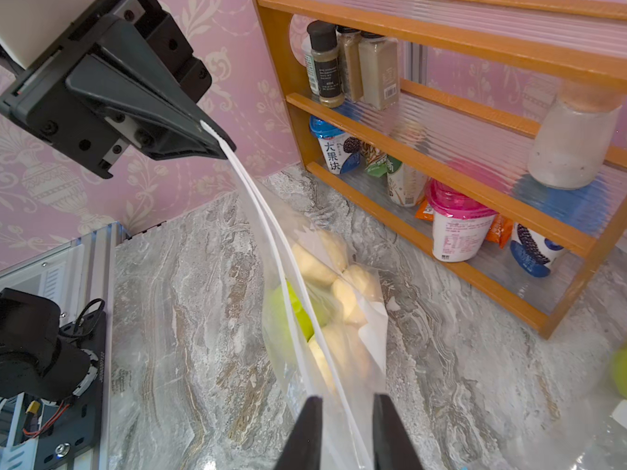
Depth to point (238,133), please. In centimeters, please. 67.7 centimeters
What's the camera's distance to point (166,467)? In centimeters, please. 38.1 centimeters
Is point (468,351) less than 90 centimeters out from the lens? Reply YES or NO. YES
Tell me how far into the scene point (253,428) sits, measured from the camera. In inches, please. 15.0 inches
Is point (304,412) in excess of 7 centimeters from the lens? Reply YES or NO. YES
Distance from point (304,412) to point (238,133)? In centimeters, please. 65.5 centimeters
